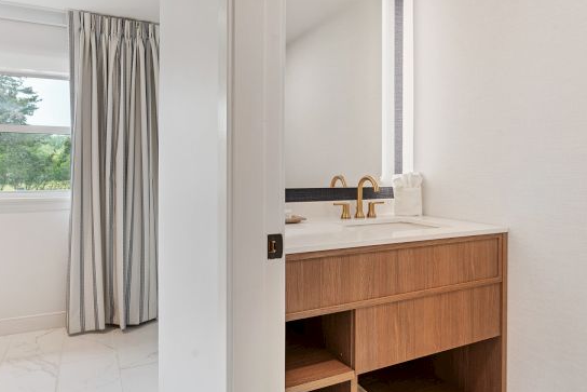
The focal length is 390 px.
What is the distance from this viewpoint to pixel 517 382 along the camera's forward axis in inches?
63.9

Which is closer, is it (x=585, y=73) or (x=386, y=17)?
(x=585, y=73)

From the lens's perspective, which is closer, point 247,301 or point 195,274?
point 247,301

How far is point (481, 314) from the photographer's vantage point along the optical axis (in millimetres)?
1612

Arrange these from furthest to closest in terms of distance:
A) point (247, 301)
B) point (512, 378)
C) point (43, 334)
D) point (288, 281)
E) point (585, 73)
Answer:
point (43, 334), point (512, 378), point (585, 73), point (288, 281), point (247, 301)

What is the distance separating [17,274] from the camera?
2.79 m

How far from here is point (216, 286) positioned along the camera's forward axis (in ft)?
3.46

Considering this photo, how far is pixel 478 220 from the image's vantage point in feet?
5.78

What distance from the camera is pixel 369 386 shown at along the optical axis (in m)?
1.86

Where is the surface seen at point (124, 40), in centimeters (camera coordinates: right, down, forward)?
(-128, -117, 292)

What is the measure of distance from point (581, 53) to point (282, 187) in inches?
46.9

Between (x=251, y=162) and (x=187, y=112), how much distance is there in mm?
549

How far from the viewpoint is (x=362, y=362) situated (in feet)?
4.32

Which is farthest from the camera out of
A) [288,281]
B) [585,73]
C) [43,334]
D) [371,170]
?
[43,334]

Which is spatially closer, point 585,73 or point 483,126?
point 585,73

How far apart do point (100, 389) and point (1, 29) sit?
8.30ft

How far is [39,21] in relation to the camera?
9.13 ft

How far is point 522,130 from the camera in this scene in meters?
1.57

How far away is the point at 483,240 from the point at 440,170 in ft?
1.49

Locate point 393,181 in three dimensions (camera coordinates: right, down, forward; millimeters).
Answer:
(519, -73, 2060)

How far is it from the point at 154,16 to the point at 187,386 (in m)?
2.64

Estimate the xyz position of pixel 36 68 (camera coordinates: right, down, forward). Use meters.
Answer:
(-1.90, -0.94, 2.84)

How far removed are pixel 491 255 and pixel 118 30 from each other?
2.88m
